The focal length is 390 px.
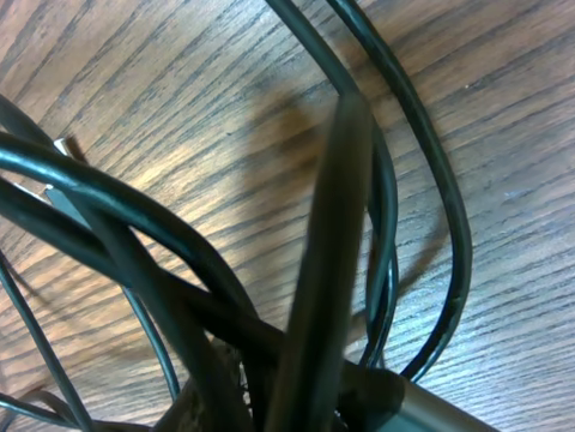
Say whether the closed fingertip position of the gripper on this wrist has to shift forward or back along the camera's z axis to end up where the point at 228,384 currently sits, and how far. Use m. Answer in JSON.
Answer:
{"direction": "back", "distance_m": 0.032}

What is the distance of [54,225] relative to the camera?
0.06 metres

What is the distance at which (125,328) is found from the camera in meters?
0.16

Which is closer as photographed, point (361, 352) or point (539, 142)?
point (539, 142)

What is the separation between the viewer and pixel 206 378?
6.2 centimetres

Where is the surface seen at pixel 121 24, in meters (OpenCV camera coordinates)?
(-0.046, -0.053, 0.104)

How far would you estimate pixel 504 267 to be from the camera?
11.6 centimetres

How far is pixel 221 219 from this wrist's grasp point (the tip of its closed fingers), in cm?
4.8

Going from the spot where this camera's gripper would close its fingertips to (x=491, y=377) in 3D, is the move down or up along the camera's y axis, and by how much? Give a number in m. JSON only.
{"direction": "down", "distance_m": 0.020}

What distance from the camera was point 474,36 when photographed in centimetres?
9.2

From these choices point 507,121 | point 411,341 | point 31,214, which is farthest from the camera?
point 411,341

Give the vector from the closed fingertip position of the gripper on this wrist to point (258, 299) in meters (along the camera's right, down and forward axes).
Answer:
(-0.004, -0.005, 0.043)

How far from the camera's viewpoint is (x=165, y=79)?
0.11 m

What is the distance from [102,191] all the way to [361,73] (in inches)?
2.75

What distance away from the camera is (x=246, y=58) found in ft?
0.34

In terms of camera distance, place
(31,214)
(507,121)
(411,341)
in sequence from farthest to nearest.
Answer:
(411,341) → (507,121) → (31,214)

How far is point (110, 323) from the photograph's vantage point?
6.22 inches

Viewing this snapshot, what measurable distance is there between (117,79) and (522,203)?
0.12m

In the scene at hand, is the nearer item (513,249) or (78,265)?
(513,249)

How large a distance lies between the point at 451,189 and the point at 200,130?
0.236ft

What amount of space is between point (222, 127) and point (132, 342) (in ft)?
0.34

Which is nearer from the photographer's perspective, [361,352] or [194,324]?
[194,324]

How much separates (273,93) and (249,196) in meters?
0.03

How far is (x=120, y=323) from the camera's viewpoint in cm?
15.7

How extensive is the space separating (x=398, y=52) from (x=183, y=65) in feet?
0.19

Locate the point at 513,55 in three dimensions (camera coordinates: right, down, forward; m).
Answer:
(0.052, -0.037, 0.093)

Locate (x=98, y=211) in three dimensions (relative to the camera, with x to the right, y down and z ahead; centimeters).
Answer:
(-3.1, -0.1, 6.2)
